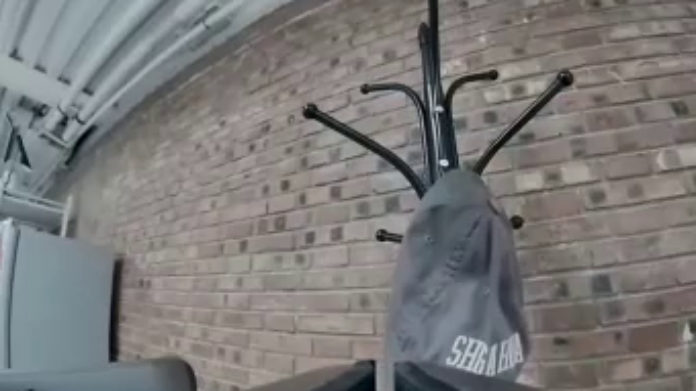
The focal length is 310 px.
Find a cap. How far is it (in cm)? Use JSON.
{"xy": [457, 287], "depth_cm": 23.5}
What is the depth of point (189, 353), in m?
0.960
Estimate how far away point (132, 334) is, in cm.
117.0
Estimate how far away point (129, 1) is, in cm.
138.5
